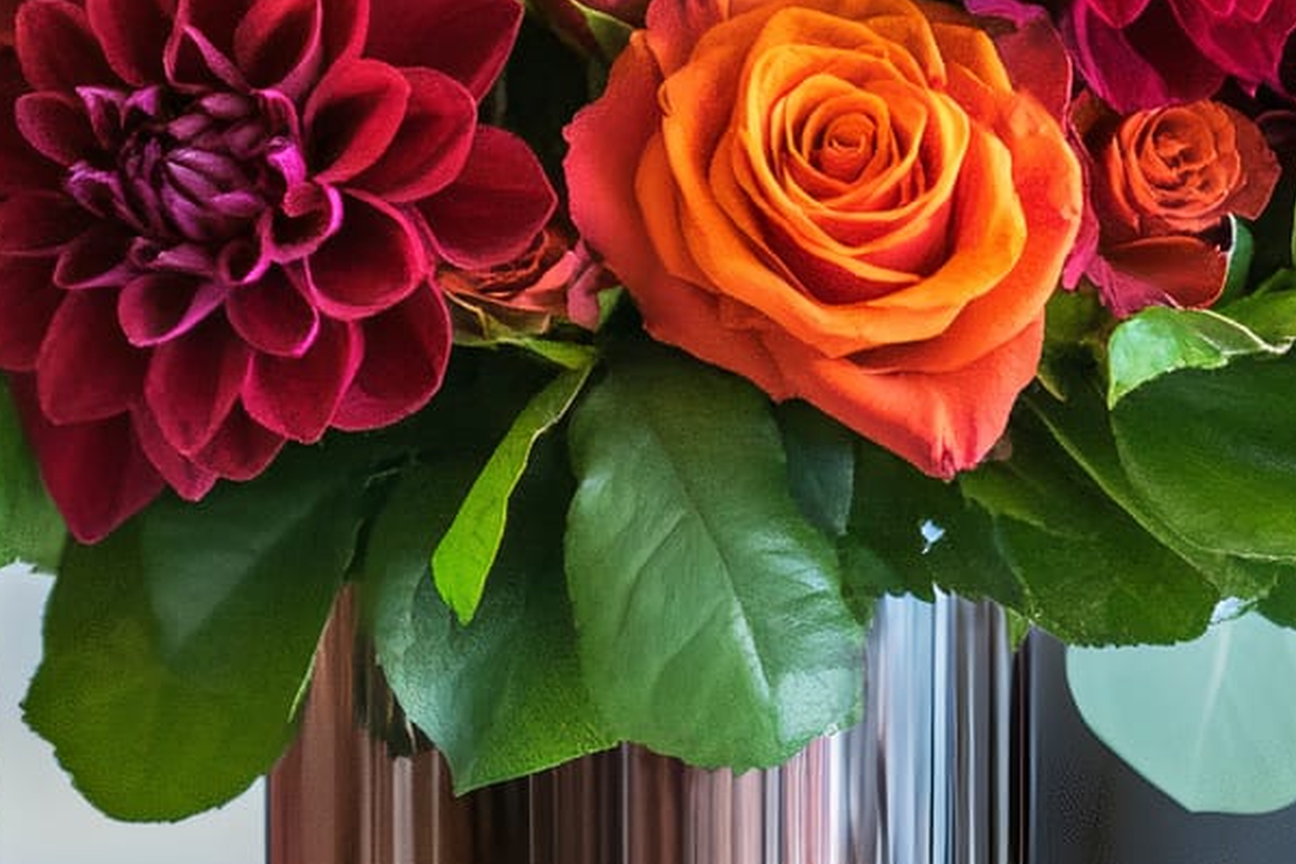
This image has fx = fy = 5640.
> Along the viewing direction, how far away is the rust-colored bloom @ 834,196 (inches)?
32.9 in
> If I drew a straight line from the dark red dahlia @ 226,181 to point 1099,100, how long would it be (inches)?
5.4 in
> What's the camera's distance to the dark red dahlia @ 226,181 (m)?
0.831 m
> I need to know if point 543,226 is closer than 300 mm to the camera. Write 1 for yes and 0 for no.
0
